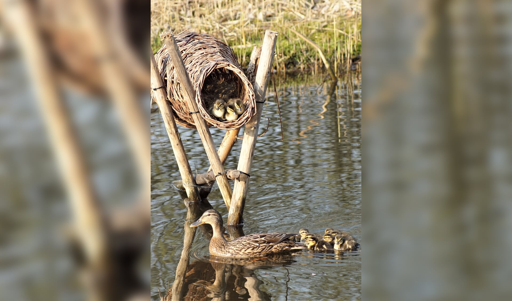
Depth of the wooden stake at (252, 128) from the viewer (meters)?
3.43
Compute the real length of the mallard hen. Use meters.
0.47
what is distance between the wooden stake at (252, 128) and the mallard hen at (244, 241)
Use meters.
0.50
